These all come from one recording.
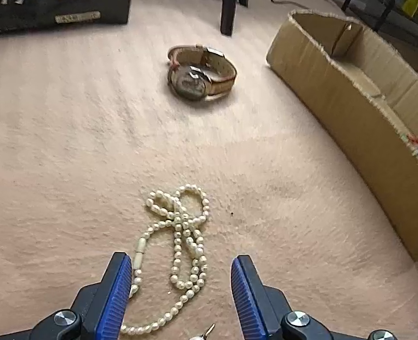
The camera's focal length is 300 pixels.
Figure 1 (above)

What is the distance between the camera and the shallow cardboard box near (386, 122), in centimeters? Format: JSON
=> {"value_cm": 19.4}
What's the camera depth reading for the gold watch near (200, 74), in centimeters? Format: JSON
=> {"value_cm": 22.6}
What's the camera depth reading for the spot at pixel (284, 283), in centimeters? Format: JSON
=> {"value_cm": 16.7}
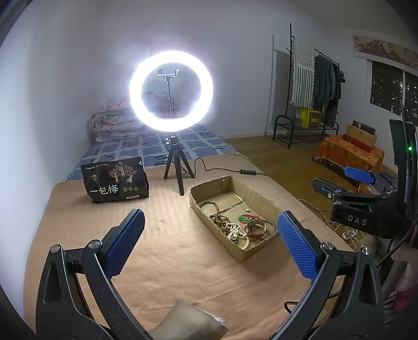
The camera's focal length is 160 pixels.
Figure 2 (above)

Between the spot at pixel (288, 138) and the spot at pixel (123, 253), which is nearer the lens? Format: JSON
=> {"value": "spot at pixel (123, 253)"}
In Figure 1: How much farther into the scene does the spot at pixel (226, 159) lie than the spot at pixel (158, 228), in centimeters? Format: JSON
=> {"value_cm": 4.3}
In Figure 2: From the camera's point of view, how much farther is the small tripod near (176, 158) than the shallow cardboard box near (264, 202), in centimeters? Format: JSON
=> {"value_cm": 10.0}
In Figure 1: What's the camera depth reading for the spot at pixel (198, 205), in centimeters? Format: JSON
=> {"value_cm": 18.2}
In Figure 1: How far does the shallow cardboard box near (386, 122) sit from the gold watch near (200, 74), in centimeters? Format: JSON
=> {"value_cm": 14.8}
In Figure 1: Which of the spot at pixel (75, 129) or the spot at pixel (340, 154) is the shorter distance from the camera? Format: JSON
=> {"value": "spot at pixel (75, 129)"}
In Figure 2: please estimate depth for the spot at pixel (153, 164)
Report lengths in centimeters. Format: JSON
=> {"value_cm": 76.1}
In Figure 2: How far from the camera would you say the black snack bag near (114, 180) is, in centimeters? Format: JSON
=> {"value_cm": 47.1}
